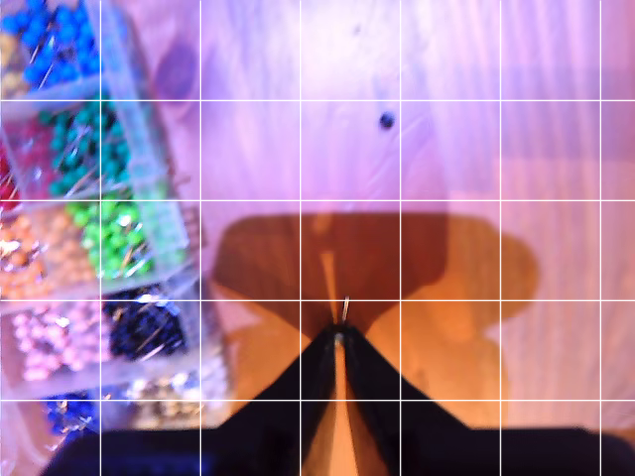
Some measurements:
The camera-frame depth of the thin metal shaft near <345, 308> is thirteen centimetres.
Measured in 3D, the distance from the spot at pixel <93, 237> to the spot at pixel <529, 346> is thirteen centimetres.
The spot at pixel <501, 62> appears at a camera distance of eleven centimetres.
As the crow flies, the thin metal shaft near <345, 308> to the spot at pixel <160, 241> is five centimetres.
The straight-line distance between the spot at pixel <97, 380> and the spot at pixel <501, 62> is fourteen centimetres.
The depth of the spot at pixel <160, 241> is twelve centimetres.
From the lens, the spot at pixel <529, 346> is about thirteen centimetres away.
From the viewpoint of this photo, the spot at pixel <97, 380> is thirteen centimetres away.
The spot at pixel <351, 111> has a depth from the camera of twelve centimetres.
